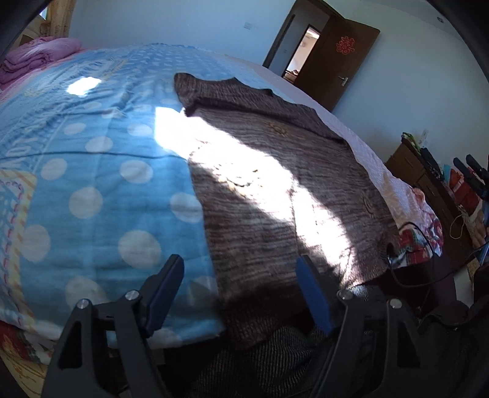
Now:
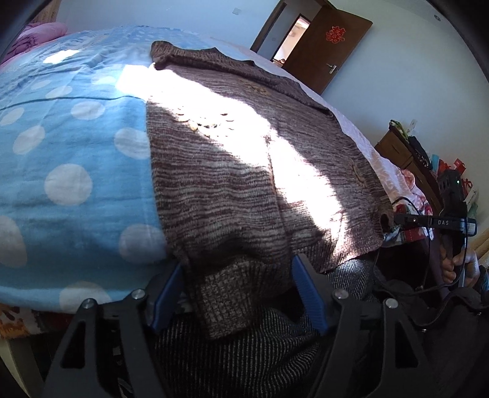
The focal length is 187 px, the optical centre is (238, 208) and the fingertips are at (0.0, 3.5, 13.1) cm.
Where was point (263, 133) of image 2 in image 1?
[287, 187]
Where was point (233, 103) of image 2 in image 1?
[261, 156]
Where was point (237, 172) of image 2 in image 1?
[268, 227]
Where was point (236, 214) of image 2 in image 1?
[266, 264]
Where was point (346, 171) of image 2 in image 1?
[357, 206]
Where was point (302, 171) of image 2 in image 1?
[318, 217]
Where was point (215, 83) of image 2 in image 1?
[242, 131]
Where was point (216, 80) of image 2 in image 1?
[243, 127]
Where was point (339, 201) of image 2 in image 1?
[348, 238]
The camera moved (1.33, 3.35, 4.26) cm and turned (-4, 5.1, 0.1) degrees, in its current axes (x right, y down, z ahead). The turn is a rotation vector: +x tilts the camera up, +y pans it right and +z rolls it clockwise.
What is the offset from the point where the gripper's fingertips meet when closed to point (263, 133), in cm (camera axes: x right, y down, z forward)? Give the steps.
Match in image 1: (287, 187)
Lens distortion: too large to triangulate
Estimated depth: about 17.6 cm
Right of the camera: about 2.5 cm
Down from the camera: about -7.5 cm
Offset = (right, down, depth) - fingertips = (2.5, -7.5, 17.6) - (0.0, 3.5, 13.1) = (2.5, -11.0, 4.5) cm
Between the fingers? no
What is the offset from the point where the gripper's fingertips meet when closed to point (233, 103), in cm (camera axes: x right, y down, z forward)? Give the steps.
Match in image 1: (261, 156)
Lens distortion: too large to triangulate
Estimated depth: about 18.4 cm
Right of the camera: about -0.5 cm
Down from the camera: about -11.7 cm
Offset = (right, down, depth) - fingertips = (-0.5, -11.7, 18.4) - (0.0, 3.5, 13.1) = (-0.5, -15.2, 5.3) cm
Between the fingers? no
